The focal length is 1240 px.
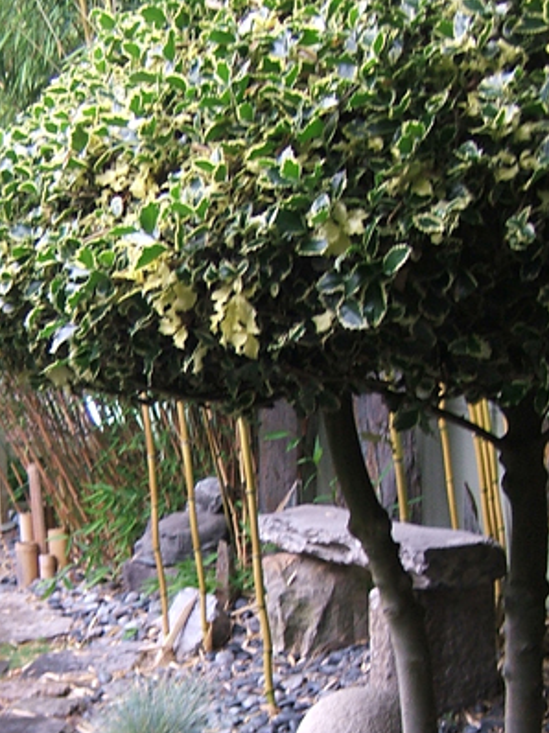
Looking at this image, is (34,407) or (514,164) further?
(34,407)

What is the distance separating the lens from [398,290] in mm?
1666

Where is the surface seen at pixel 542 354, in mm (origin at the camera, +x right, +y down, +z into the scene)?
(382, -17, 1748)

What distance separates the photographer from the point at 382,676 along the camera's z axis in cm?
290

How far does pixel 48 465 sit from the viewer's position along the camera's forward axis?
546 centimetres

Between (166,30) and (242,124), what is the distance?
1.01 ft

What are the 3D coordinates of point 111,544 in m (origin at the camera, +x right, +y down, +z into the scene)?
(-0.67, 0.73, 5.07)

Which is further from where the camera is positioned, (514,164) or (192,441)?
(192,441)

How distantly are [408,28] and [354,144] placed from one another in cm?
18

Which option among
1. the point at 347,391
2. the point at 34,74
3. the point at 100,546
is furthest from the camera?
the point at 100,546

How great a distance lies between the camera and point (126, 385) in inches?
81.8

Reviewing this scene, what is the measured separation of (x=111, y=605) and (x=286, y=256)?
3176mm

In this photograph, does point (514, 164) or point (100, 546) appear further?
point (100, 546)

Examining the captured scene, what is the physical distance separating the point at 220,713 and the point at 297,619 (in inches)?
18.7

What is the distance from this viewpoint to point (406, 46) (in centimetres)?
168

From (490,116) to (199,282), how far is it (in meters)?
0.46

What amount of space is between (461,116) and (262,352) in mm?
427

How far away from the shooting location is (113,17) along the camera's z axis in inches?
83.0

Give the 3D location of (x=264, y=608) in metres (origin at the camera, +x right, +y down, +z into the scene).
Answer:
(-0.03, 0.64, 3.24)

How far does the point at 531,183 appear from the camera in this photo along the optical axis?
1608 millimetres

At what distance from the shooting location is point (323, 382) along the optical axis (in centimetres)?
184

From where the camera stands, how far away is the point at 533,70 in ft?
5.64

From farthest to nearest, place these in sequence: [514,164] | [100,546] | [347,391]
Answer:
1. [100,546]
2. [347,391]
3. [514,164]
